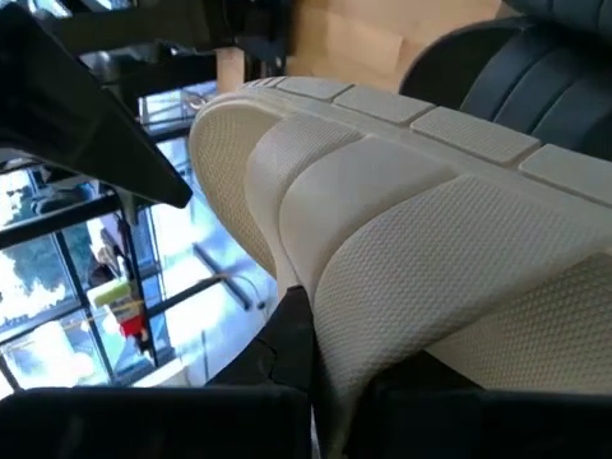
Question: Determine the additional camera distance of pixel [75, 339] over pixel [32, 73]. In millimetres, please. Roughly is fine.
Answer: Approximately 3638 millimetres.

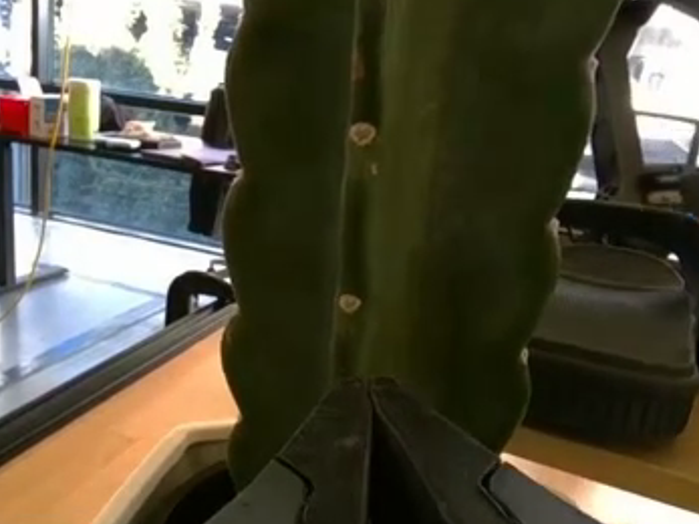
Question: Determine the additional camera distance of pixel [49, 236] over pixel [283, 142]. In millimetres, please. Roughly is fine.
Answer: Approximately 3667 millimetres.

